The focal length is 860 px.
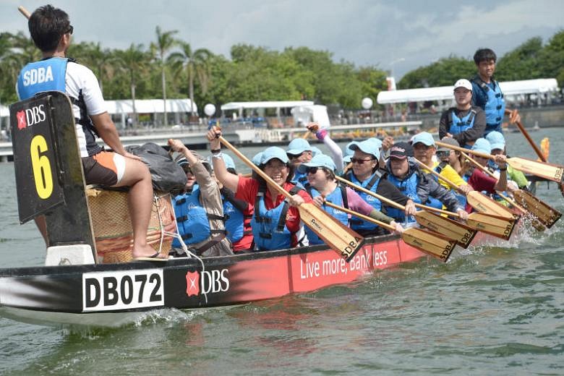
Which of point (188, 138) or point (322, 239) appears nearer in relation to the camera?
point (322, 239)

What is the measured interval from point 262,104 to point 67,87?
226 feet

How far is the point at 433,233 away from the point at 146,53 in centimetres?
6605

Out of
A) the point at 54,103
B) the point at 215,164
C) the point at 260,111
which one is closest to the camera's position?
the point at 54,103

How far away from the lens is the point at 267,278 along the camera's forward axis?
830 cm

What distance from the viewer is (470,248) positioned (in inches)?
474

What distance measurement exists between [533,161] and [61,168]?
28.8 ft

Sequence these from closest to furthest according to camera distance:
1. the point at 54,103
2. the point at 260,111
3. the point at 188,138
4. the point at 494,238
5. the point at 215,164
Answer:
1. the point at 54,103
2. the point at 215,164
3. the point at 494,238
4. the point at 188,138
5. the point at 260,111

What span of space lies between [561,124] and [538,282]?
7249 centimetres

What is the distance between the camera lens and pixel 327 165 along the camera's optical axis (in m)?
9.01

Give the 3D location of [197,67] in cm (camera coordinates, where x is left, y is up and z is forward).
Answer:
(755, 1070, 7612)

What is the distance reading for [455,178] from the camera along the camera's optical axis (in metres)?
11.7

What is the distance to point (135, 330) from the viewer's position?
752cm

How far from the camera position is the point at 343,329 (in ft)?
25.2

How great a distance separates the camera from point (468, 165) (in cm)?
1271

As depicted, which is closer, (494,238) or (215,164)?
(215,164)

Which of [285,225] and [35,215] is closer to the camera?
[35,215]

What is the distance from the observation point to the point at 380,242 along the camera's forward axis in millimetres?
9961

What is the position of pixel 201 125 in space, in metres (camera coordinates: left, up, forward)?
(6.15, 4.77, 65.31)

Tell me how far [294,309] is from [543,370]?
2.69 m

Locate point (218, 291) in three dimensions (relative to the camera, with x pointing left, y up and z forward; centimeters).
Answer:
(58, -95, 785)

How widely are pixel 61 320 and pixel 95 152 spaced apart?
1.42 metres

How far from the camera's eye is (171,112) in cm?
7694
